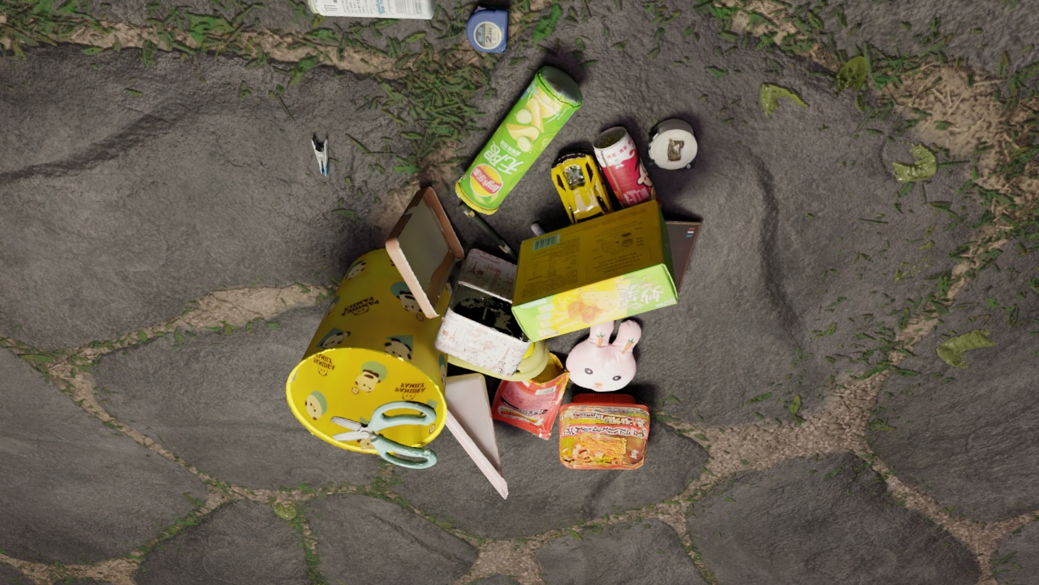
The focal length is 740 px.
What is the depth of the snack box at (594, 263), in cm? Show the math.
Edges: (513, 297), (670, 254)
Physical size across the view ≈ 22.1 cm
Apparent size = √((670 - 513)² + (297 - 254)²) = 163 px
Distance from the camera = focal length · physical size / apparent size = 740 · 22.1 / 163 = 100.3 cm
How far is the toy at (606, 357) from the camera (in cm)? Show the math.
Edges: (565, 361), (635, 361)
Physical size across the view ≈ 12.1 cm
Apparent size = 635 - 565 = 70 px
Distance from the camera = focal length · physical size / apparent size = 740 · 12.1 / 70 = 127.9 cm
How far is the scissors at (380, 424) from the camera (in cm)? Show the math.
Edges: (330, 420), (435, 420)
Physical size across the view ≈ 15.0 cm
Apparent size = 435 - 330 = 105 px
Distance from the camera = focal length · physical size / apparent size = 740 · 15.0 / 105 = 105.7 cm
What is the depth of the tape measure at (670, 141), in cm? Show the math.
Edges: (672, 118), (672, 170)
Physical size across the view ≈ 7.1 cm
Apparent size = 170 - 118 = 52 px
Distance from the camera = focal length · physical size / apparent size = 740 · 7.1 / 52 = 101.0 cm
